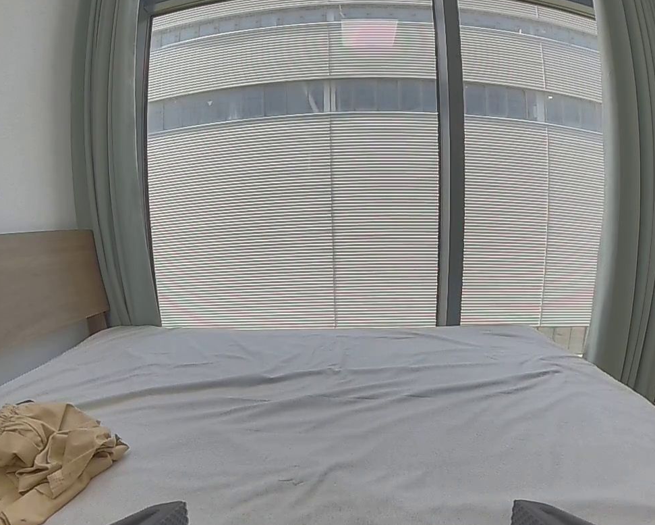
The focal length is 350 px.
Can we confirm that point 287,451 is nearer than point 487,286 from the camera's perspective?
Yes

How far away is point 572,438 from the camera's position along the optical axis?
0.531m

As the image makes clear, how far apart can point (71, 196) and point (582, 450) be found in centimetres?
208.0

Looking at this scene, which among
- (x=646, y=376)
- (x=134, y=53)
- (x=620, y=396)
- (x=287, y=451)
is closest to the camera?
(x=287, y=451)

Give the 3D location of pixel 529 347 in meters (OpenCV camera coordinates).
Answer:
(0.719, 0.281, 1.098)

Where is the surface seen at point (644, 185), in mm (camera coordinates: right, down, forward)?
(1376, -406, 1203)

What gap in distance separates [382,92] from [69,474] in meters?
1.720

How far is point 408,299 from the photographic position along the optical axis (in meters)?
1.602

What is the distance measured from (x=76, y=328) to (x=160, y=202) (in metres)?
0.702

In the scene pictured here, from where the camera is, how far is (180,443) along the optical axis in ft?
1.974

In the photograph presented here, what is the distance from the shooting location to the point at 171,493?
1.500ft

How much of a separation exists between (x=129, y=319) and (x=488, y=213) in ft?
5.612

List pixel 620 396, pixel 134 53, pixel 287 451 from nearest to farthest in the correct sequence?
pixel 287 451 < pixel 620 396 < pixel 134 53

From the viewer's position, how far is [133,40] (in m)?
1.436

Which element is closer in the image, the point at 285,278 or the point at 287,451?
the point at 287,451

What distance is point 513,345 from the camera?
3.670 feet

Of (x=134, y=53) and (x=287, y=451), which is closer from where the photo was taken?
(x=287, y=451)

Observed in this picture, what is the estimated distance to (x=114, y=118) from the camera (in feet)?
4.664

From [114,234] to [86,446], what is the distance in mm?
1240

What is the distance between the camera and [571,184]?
1.391 meters

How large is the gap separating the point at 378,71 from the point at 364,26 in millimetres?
251

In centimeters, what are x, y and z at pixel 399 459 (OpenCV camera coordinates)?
(12.4, 33.8, 53.5)

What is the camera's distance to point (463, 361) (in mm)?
985
